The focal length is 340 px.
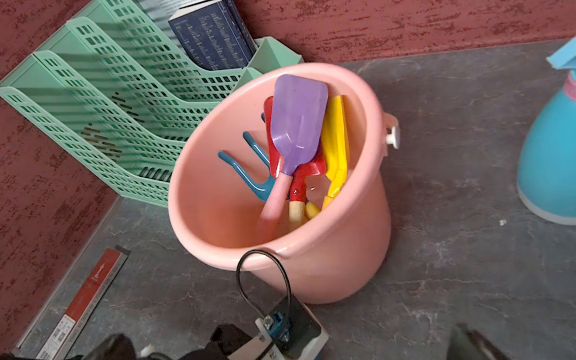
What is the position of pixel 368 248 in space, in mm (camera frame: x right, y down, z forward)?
(79, 62, 339)

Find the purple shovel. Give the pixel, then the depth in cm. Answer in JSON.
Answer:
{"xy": [300, 120], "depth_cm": 37.2}

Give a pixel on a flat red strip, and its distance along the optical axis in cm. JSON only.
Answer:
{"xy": [95, 283], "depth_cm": 56.7}

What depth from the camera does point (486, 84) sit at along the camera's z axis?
1.550 feet

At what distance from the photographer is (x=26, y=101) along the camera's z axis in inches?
19.43

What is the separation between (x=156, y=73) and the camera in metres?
0.734

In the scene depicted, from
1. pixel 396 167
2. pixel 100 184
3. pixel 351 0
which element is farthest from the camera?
pixel 100 184

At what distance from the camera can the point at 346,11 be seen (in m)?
0.580

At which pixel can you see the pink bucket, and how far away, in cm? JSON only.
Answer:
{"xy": [333, 261], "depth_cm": 30.8}

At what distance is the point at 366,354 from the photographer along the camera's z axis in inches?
13.98

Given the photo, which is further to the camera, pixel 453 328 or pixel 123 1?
pixel 123 1

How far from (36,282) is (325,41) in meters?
0.716

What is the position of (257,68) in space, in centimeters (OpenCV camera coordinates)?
(-5.7, -19.6, 62.4)

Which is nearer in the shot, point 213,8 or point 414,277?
point 414,277

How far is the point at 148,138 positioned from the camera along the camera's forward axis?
61.5 centimetres

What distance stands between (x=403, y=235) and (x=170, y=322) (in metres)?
0.333

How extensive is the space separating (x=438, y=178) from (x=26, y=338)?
70.5 centimetres

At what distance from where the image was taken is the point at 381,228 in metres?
0.355

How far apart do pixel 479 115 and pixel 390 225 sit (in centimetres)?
19.0

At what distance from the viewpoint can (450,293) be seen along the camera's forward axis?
0.353m
